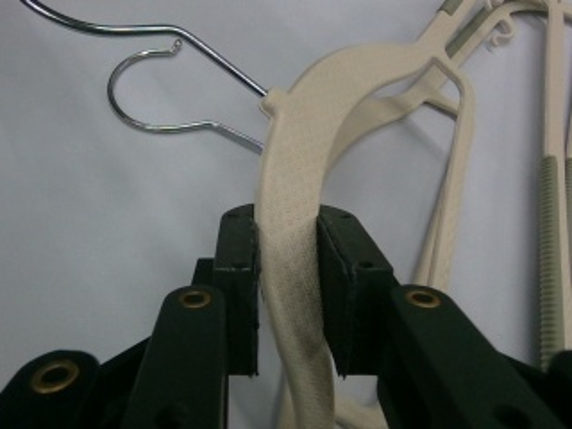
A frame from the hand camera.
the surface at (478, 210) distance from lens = 0.169 m.
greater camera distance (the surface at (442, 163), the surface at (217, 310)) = The surface at (442, 163).
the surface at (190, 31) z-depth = 0.185 m.
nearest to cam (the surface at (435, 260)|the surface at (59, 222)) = The surface at (59, 222).
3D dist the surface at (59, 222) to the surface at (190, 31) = 0.113 m.
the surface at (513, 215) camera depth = 0.172 m.
